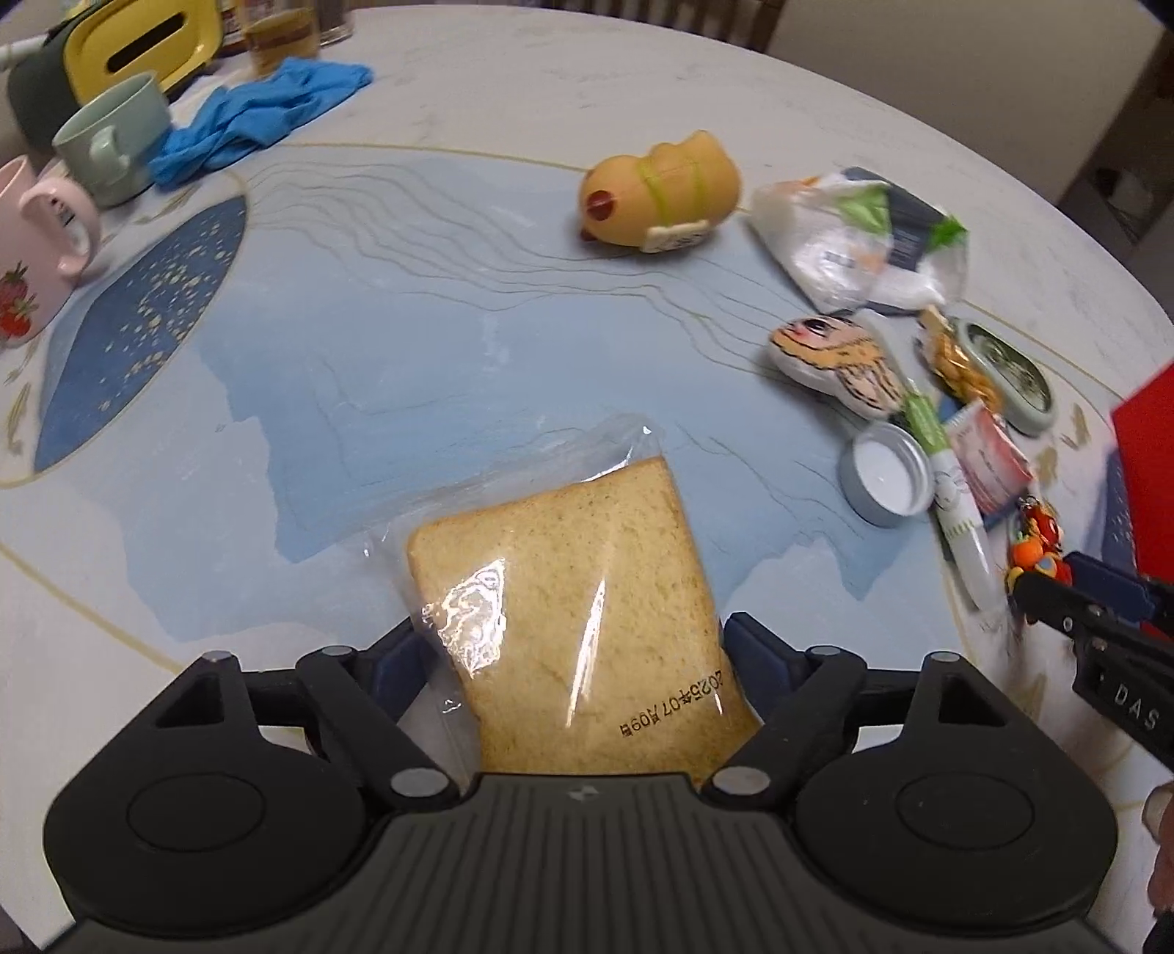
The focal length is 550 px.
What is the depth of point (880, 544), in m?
0.189
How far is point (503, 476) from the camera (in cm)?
18.1
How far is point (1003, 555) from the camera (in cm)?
19.3
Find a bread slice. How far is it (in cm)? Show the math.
Position in the image: (569, 604)
Endpoints: (464, 686), (711, 601)
Span in the image = √((711 - 464)² + (686 - 601)²) = 261 px
Actual span ≈ 6.9 cm
Distance = focal length × actual span / span in the image = 550 × 6.9 / 261 = 14.5 cm
